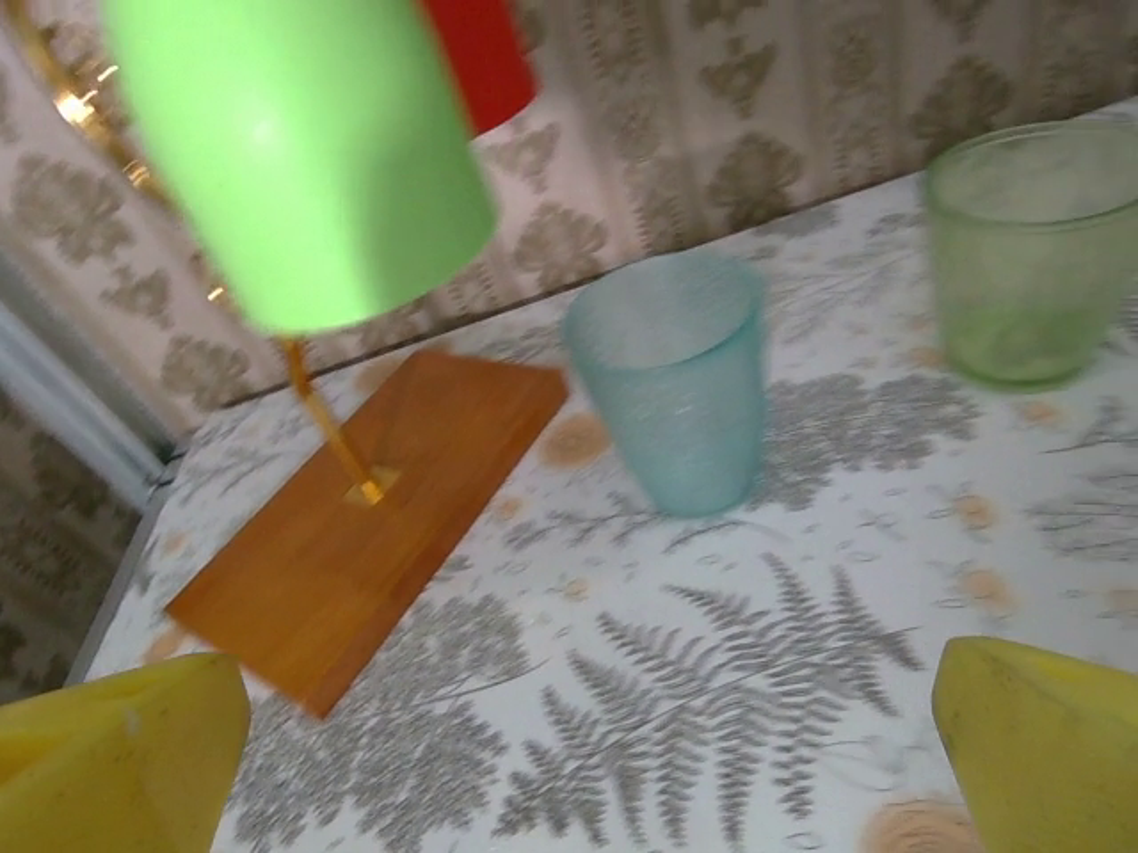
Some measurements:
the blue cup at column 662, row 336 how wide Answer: 6.8 cm
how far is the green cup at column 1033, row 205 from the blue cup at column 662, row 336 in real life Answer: 17.2 cm
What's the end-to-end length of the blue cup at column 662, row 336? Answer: 11.0 cm
